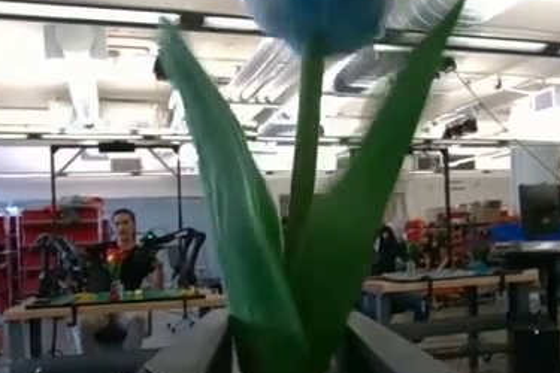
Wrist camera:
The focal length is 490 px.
How deep is the tulip at pixel (312, 17) relative to the fingertips, in the gripper's pointing direction?
About 0.7 cm.
What distance is the long leaf at pixel (333, 260) from the robot's fingertips?
About 3.0 cm.
The tulip at pixel (312, 17) sideways from the fingers: how far?
Right by 0.3 cm.
